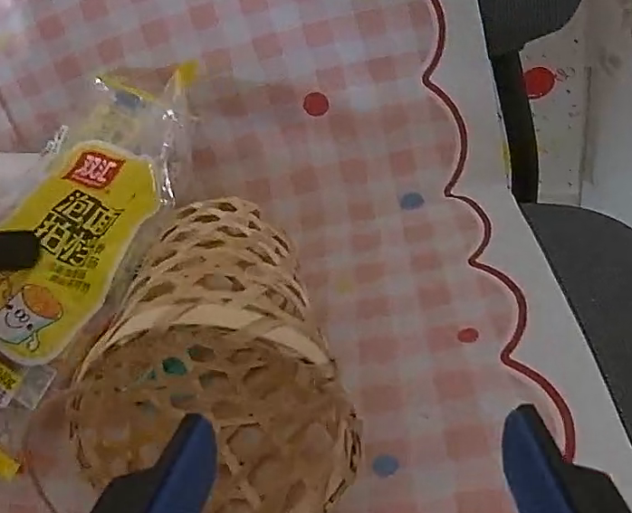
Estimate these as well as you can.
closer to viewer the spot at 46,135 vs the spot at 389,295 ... the spot at 389,295
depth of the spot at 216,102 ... 0.327 m
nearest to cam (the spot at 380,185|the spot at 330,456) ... the spot at 330,456
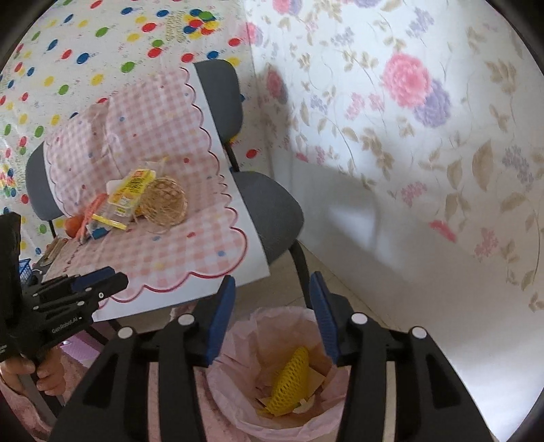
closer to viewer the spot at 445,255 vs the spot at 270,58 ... the spot at 445,255
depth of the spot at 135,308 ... 0.243 m
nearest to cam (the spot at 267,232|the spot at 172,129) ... the spot at 267,232
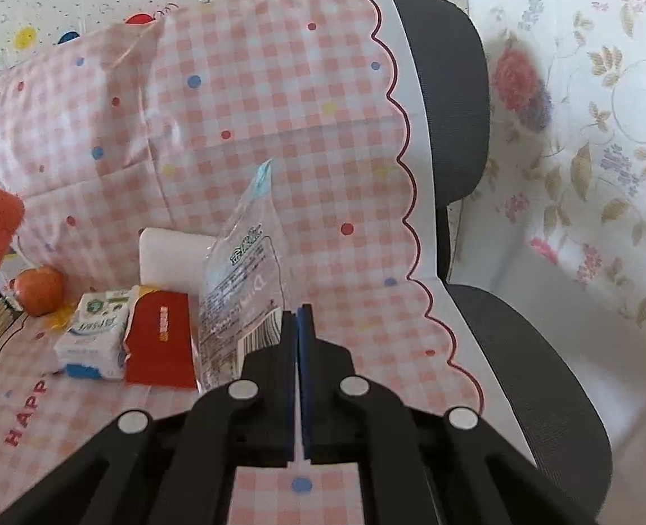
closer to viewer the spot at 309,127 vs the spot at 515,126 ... the spot at 309,127
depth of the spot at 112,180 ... 0.330 m
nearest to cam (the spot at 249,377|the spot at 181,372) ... the spot at 249,377
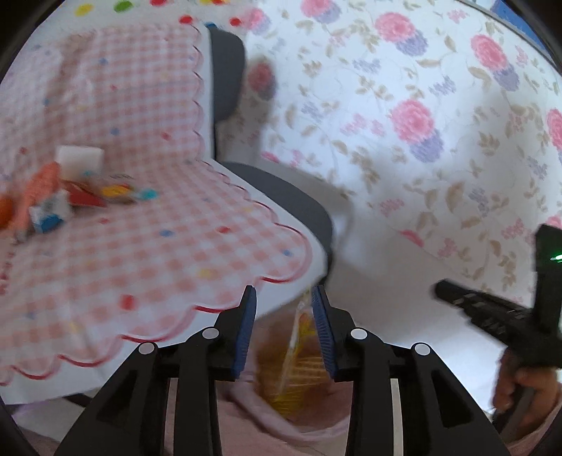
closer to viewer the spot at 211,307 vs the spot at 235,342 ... the spot at 235,342
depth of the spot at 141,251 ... 0.202 m
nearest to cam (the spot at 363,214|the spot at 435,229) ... the spot at 435,229
